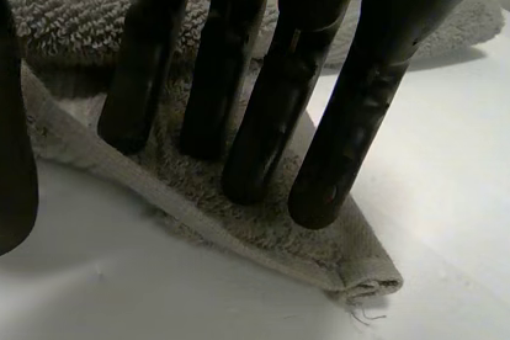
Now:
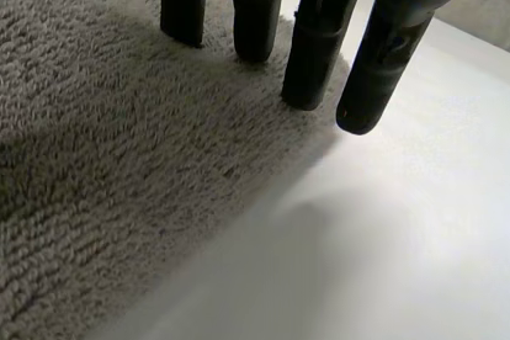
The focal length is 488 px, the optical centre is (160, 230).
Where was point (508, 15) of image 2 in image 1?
out of view
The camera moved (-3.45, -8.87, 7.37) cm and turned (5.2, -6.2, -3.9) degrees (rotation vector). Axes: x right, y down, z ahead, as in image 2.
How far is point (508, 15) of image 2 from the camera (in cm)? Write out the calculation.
Same point in image 1: out of view, so can't triangulate
Depth by eye ≈ 53.0 cm
